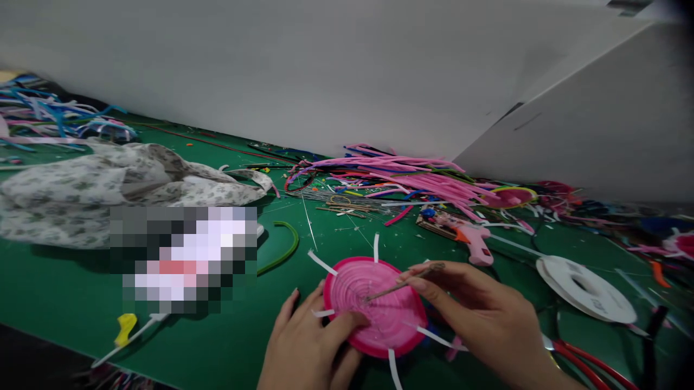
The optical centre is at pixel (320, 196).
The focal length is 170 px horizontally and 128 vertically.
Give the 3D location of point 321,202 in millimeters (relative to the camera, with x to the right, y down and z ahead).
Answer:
(2, 18, 380)

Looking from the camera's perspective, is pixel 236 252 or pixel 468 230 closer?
pixel 236 252

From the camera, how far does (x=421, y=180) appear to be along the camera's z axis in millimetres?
445

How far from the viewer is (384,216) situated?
37.1cm

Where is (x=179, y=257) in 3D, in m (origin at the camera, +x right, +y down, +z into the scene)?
(-0.176, 0.102, 0.210)

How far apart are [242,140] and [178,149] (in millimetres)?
185

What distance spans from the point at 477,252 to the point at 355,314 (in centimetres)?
26.0

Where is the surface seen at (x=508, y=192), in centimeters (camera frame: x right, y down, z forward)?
(48.5, -1.2, 43.5)

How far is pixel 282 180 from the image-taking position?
42.7 centimetres

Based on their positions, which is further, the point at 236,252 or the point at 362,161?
the point at 362,161

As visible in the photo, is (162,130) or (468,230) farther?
(162,130)

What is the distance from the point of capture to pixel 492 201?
45.2 centimetres

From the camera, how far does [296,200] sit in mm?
373

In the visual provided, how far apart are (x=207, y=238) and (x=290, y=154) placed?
0.401 metres

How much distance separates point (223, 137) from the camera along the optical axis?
58.0 cm

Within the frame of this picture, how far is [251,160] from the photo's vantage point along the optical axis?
0.485 m

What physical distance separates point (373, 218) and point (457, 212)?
0.764 feet

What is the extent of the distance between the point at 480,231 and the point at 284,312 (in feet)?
1.252

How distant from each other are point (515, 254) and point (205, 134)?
92.1cm

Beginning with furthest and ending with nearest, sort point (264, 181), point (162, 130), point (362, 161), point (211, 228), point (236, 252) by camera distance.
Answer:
point (162, 130), point (362, 161), point (264, 181), point (236, 252), point (211, 228)

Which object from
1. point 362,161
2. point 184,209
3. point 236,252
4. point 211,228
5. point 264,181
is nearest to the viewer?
point 211,228

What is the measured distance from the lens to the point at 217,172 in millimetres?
347

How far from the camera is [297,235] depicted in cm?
30.4
